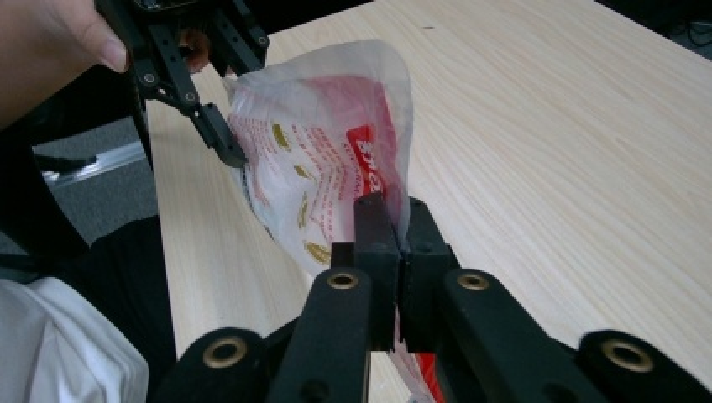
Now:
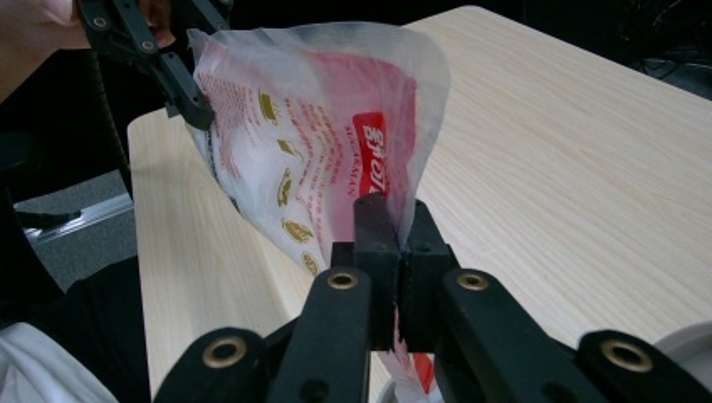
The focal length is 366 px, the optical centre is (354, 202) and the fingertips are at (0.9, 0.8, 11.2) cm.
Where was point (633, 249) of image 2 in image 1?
[660, 250]
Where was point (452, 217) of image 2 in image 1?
[476, 204]
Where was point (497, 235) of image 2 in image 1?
[521, 226]
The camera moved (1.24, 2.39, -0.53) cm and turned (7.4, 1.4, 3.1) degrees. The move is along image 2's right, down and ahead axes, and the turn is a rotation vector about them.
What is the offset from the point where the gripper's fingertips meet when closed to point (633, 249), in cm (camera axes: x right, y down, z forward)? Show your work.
Same point in image 1: (660, 250)
Lens distortion: small
Without the rotation = (660, 250) rotated by (-7.4, -1.4, -3.1) degrees = (655, 281)
Shift in y = 281 - 249 = 32 px
Pixels from centre = 281 - 202 = 79 px
Depth = (focal length * move down - pixels from centre * move ahead) / shift = (366 * 2.39 - 79 * (-0.53)) / 32 = (874.74 - (-41.87)) / 32 = 916.61 / 32 = 28.6 cm
Right of the camera ≈ 22.1 cm
Down from the camera ≈ 3.7 cm
Offset = (right, down, depth) - fingertips = (22.1, 3.7, 28.6) - (0.9, 0.8, 11.2) = (21.2, 2.9, 17.4) cm
Between the fingers? no
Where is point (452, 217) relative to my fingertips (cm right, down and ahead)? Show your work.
Same point in image 1: (476, 204)
Lens distortion: small
Without the rotation = (476, 204) rotated by (-7.4, -1.4, -3.1) degrees = (468, 245)
Shift in y = 245 - 217 = 28 px
Pixels from centre = 245 - 202 = 43 px
Depth = (focal length * move down - pixels from centre * move ahead) / shift = (366 * 2.39 - 43 * (-0.53)) / 28 = (874.74 - (-22.79)) / 28 = 897.53 / 28 = 32.1 cm
Right of the camera = (x - centre x) * depth / focal length = (452 - 354) * 32.1 / 366 = 8.6 cm
Down from the camera = (y - centre y) * depth / focal length = (217 - 202) * 32.1 / 366 = 1.3 cm
Offset = (right, down, depth) - fingertips = (8.6, 1.3, 32.1) - (0.9, 0.8, 11.2) = (7.7, 0.5, 20.9) cm
Between the fingers? no
